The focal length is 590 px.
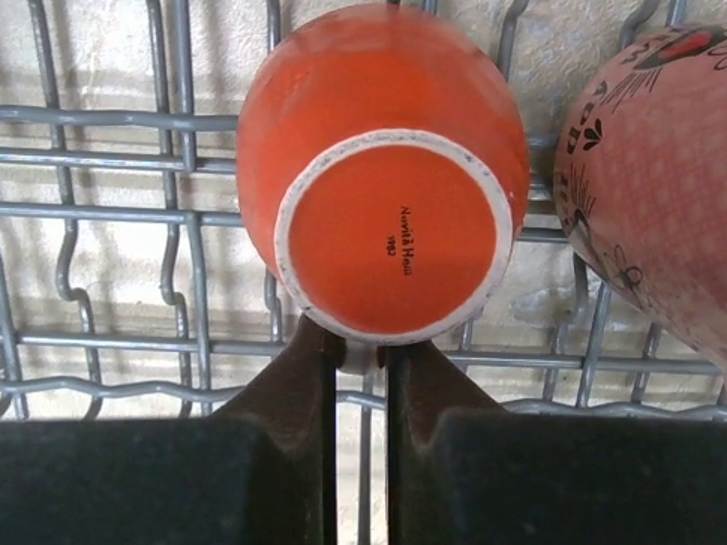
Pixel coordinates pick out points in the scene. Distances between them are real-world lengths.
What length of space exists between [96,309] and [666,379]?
0.604 feet

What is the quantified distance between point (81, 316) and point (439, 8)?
138mm

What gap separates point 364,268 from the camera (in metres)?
0.095

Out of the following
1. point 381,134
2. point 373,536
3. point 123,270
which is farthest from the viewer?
point 373,536

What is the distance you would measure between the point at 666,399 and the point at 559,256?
0.219 ft

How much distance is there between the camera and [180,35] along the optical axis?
0.142 meters

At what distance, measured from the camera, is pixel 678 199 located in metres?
0.099

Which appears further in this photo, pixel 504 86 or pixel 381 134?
pixel 504 86

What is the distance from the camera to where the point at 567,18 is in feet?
0.468

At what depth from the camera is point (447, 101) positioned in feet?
0.304

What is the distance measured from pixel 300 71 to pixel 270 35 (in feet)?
0.158

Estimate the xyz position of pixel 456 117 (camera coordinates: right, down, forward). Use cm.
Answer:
(1.5, -2.4, 9.1)

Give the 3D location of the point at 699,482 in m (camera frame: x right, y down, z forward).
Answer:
(0.019, 0.012, 0.032)

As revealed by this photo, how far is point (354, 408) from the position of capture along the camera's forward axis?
0.655ft

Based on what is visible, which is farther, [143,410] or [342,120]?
[143,410]

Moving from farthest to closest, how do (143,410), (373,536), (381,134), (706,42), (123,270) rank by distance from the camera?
(373,536), (143,410), (123,270), (706,42), (381,134)

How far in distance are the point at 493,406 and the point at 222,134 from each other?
10.9 cm

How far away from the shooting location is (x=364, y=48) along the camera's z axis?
100 mm

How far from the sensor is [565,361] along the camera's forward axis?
18.6 cm

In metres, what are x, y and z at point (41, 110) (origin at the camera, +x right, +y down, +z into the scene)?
(-0.083, -0.042, 0.149)

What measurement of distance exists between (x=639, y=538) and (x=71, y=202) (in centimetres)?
17.0

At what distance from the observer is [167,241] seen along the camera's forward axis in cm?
17.0

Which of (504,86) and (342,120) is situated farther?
(504,86)
